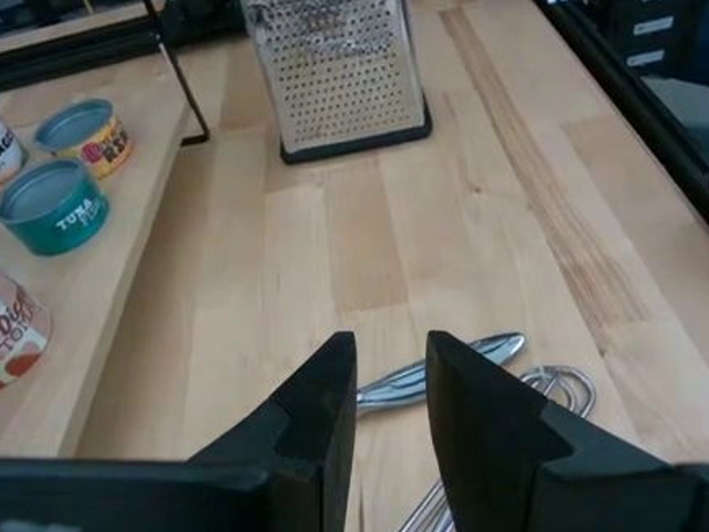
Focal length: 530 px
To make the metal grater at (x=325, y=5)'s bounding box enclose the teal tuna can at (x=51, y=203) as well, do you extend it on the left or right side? left
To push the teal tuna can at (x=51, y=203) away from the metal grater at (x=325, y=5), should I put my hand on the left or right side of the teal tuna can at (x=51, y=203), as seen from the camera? right
